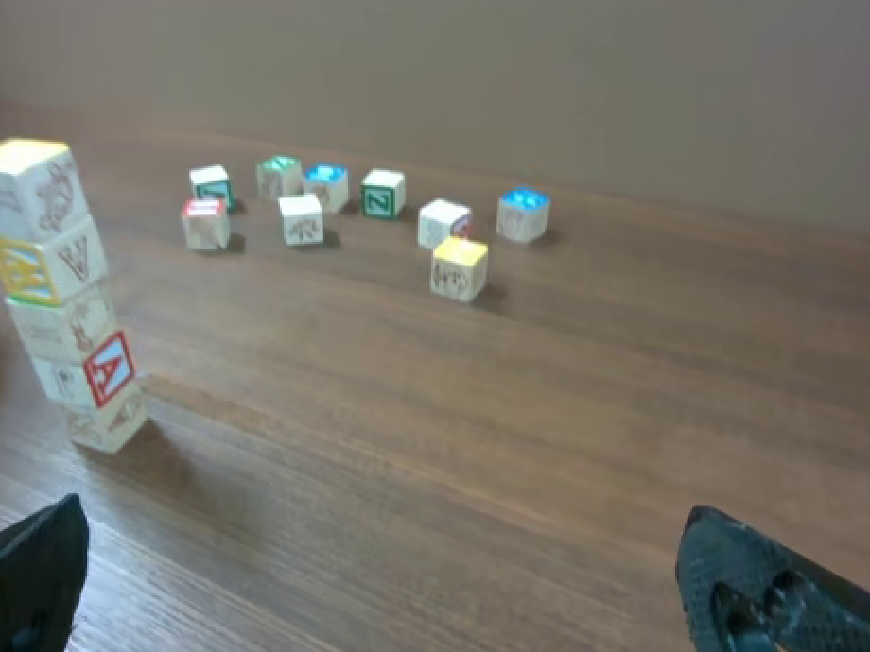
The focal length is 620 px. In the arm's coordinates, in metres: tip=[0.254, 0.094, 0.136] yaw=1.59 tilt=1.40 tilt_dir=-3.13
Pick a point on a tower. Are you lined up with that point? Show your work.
Tower: at (59, 295)
Going straight down, the gripper lands: below the image
Offset right in the image ~ -0.136 m
Offset up in the image ~ 0.155 m
Image right, in the arm's axes = (cos(yaw), sin(yaw)) = (cos(1.59), sin(1.59)) = (-0.019, 1.000)
Image up, in the arm's axes = (-sin(yaw), cos(yaw)) = (-1.000, -0.019)
Move = offset right * image right + offset up * image up = -0.136 * (-0.019, 1.000) + 0.155 * (-1.000, -0.019) = (-0.152, -0.139) m
Target = tip + move = (0.254, 0.094) + (-0.152, -0.139) = (0.102, -0.045) m
Distance to move = sqrt((-0.152)**2 + (-0.139)**2) = 0.206 m
Lined up (within 0.02 m)? 0.206 >= 0.02, so no
